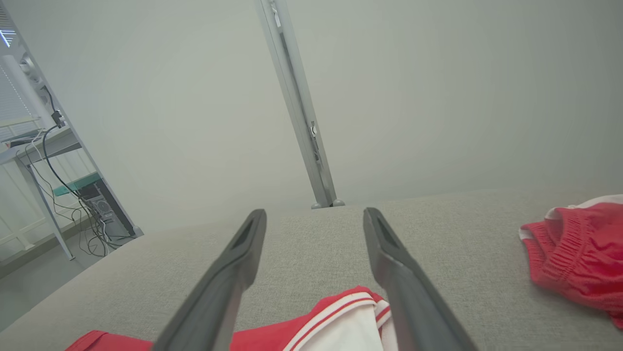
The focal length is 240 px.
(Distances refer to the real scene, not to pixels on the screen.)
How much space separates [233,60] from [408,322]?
739mm

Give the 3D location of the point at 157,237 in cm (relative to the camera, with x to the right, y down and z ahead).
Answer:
(-39.2, 16.0, 60.4)

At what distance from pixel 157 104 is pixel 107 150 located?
1.231ft

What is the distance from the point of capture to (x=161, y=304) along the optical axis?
0.328m

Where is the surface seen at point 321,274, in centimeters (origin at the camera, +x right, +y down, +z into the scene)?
(1.4, 12.3, 29.1)

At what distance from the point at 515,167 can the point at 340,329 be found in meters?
0.627

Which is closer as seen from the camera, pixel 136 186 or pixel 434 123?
pixel 434 123

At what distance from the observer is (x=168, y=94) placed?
29.95 inches

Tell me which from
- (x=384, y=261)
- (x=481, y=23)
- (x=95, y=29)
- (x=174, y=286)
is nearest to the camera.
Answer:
(x=384, y=261)

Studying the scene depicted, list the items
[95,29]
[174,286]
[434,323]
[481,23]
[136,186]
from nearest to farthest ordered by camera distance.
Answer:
[434,323], [174,286], [481,23], [95,29], [136,186]

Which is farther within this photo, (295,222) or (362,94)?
(362,94)

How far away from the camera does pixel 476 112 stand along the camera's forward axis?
0.550m

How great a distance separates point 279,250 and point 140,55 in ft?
2.526

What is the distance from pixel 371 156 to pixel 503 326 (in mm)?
521

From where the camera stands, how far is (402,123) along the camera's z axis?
611mm

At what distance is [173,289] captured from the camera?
1.160ft

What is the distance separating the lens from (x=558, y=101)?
0.489 m

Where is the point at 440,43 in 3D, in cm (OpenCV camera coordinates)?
(28.9, -29.1, 51.5)

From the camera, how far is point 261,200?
0.848 m

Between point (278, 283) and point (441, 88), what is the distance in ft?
1.804

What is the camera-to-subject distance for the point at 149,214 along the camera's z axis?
1060mm

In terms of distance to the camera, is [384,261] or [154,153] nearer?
[384,261]

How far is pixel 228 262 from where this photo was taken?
0.073 metres
